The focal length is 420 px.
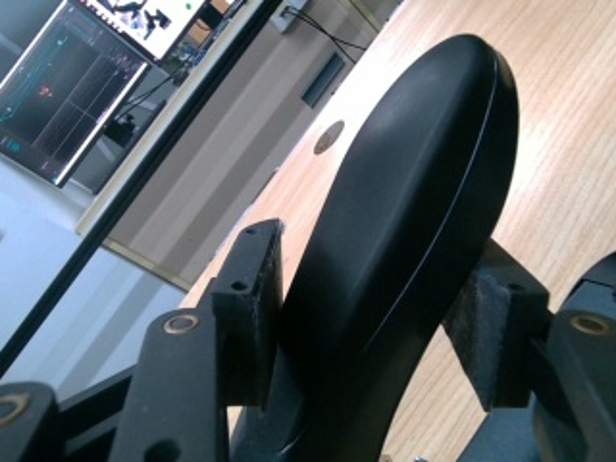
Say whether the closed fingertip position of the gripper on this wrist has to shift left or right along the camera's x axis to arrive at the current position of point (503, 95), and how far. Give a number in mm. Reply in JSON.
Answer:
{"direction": "right", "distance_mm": 22}

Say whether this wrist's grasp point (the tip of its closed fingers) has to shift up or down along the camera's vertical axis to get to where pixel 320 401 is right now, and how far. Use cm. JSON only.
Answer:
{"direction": "down", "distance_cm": 2.4}

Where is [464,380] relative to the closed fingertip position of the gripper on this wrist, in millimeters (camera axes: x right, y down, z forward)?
(58, 59, 71)

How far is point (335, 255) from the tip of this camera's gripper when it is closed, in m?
0.03

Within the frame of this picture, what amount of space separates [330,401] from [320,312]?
1.6 cm

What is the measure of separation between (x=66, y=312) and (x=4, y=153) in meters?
0.71

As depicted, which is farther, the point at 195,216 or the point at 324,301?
the point at 195,216

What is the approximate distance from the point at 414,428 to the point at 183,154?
138.6 centimetres

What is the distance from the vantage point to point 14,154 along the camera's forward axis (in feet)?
5.27

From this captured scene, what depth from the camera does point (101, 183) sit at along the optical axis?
6.573 ft

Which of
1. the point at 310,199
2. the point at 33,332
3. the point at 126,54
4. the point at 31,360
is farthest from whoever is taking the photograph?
the point at 126,54

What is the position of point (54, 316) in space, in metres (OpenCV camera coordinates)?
(-0.806, 0.274, 1.341)

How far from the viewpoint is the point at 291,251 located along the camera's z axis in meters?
0.39

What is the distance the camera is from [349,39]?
151.6cm

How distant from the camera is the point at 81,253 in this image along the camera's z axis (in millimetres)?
1074

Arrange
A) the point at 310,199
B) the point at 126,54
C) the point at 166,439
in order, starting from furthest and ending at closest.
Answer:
1. the point at 126,54
2. the point at 310,199
3. the point at 166,439

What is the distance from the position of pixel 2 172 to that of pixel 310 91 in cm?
109.6

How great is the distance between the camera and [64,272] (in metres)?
1.06

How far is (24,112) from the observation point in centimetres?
159.4

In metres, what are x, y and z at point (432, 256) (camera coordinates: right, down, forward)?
(0.022, 0.005, 0.074)

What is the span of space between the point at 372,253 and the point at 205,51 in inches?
60.47

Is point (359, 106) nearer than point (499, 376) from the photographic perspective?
No

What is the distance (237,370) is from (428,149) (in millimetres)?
52

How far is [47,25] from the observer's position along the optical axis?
156.5 cm

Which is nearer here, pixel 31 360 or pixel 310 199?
pixel 310 199

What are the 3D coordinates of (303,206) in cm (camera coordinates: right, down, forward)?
(-0.5, -2.4, 42.8)

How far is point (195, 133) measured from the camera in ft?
4.73
